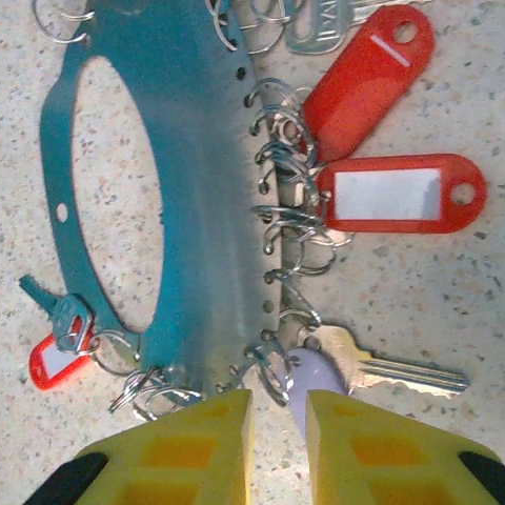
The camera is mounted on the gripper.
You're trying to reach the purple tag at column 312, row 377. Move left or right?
right
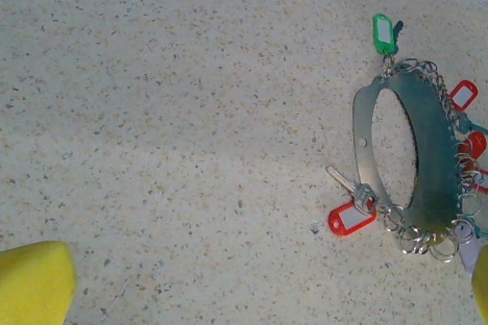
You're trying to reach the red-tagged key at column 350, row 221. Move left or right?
right
